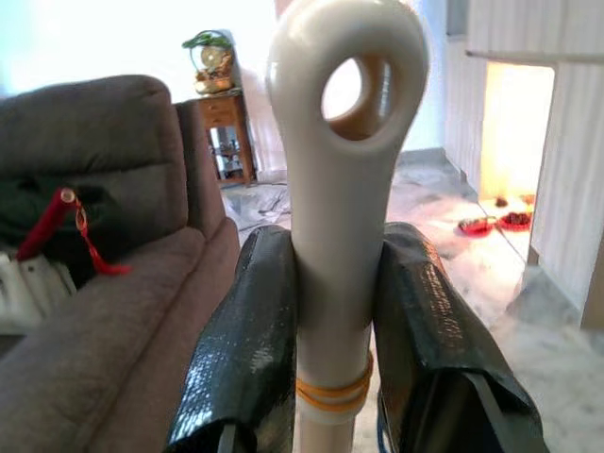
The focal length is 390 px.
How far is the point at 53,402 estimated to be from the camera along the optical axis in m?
0.49

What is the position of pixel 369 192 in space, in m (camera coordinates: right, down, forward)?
(0.012, -0.006, 0.074)

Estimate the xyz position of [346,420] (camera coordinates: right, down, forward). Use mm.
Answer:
(13, 58, 113)

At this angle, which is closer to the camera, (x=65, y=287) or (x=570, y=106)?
(x=65, y=287)

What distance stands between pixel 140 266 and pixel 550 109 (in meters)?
1.35

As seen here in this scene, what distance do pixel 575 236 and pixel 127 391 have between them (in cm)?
125.8

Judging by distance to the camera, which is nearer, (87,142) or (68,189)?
(68,189)

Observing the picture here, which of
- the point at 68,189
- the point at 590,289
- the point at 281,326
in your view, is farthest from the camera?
the point at 590,289

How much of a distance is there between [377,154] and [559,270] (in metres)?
1.47

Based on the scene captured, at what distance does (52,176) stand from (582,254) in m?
1.44

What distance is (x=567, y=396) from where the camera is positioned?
3.106ft

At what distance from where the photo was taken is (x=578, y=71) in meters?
1.11

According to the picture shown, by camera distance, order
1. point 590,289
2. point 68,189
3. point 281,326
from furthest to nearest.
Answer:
point 590,289, point 68,189, point 281,326

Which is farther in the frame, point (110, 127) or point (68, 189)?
point (110, 127)

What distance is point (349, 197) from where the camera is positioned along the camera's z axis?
73mm

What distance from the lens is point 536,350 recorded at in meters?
1.09

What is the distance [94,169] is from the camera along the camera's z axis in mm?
877

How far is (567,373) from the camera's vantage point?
1007 millimetres

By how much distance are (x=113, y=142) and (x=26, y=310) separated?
0.39 metres

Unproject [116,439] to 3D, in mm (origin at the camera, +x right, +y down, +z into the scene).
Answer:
(-269, 309, 548)

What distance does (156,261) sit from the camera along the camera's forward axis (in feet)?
2.70

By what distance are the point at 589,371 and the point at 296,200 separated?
125.3 cm

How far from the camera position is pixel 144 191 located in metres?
0.88
